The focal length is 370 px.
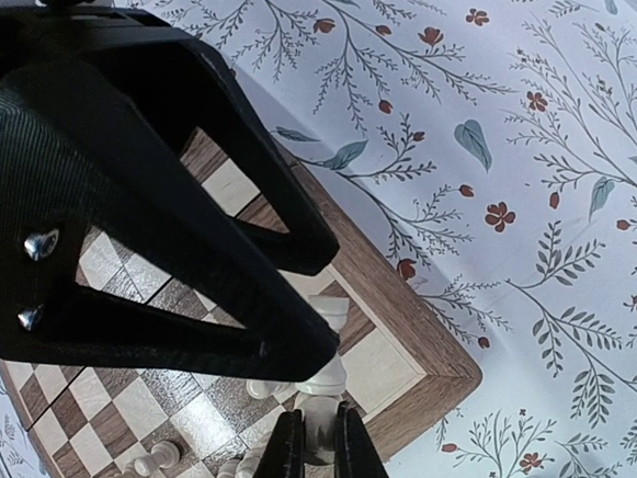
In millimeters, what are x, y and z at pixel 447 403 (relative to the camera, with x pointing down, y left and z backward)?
(77, -61, -156)

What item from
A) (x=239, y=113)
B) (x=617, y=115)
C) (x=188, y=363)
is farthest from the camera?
(x=617, y=115)

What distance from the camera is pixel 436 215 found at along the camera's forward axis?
196 millimetres

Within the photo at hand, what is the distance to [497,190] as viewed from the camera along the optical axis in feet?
0.629

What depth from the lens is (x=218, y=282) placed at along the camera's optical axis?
63 millimetres

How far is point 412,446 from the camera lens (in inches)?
7.00

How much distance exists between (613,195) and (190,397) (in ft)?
0.885

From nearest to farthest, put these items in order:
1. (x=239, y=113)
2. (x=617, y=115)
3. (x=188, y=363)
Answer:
(x=188, y=363) < (x=239, y=113) < (x=617, y=115)

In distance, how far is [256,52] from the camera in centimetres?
23.9

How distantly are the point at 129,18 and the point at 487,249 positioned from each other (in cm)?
19.2

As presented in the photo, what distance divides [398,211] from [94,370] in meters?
0.207

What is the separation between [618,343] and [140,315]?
234mm

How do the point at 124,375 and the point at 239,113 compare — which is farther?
the point at 124,375

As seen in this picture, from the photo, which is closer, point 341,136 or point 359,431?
point 359,431

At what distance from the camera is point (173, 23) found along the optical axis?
0.863 feet

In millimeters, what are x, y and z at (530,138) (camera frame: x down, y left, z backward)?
(-59, -126, -192)

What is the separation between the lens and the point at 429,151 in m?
0.203

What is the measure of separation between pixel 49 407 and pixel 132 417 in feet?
0.272

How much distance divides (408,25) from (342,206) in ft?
0.442

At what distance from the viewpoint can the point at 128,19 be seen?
8.7 centimetres

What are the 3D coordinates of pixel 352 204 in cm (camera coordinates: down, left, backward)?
(-1.9, -1.9, -20.7)

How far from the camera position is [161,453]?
168 millimetres
